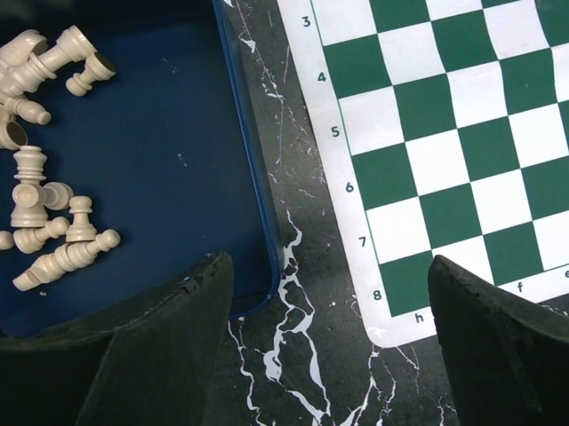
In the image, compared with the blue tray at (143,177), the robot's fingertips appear lower.
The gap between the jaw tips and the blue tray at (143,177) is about 6.1 inches.
